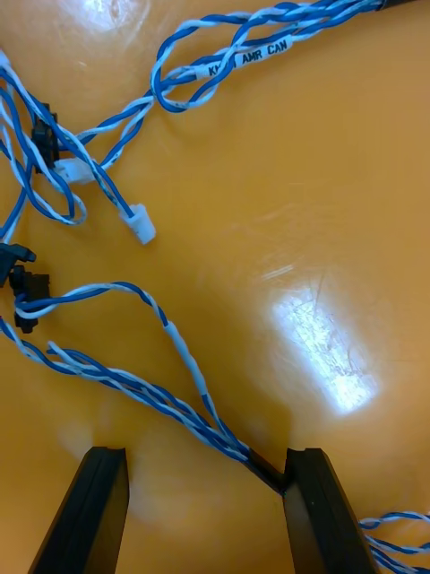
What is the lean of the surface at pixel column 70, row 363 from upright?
87°.
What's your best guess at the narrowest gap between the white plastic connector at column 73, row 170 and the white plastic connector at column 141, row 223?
1.0 centimetres.
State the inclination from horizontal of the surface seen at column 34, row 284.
36°.
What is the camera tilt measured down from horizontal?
74°.
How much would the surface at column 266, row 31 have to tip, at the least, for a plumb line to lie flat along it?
79°.
